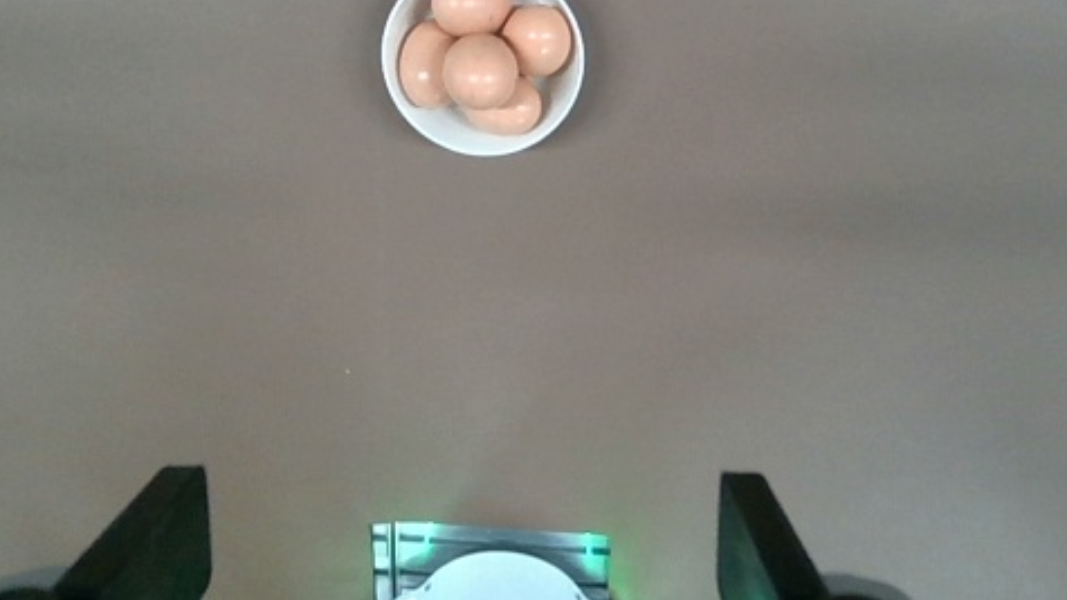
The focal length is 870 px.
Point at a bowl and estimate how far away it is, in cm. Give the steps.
Location: (445, 126)
Edge pixels: (382, 57), (582, 57)
Apparent size = 582 - 382 = 200 px
True size ≈ 12.0 cm
Depth = focal length * true size / apparent size = 870 * 12.0 / 200 = 52.2 cm
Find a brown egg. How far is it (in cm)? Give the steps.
Location: (481, 68)
Edge pixels: (443, 71), (517, 71)
Apparent size = 517 - 443 = 74 px
True size ≈ 4.3 cm
Depth = focal length * true size / apparent size = 870 * 4.3 / 74 = 50.6 cm
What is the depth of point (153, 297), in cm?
64.1
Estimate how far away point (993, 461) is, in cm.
66.2
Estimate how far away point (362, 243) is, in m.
0.616
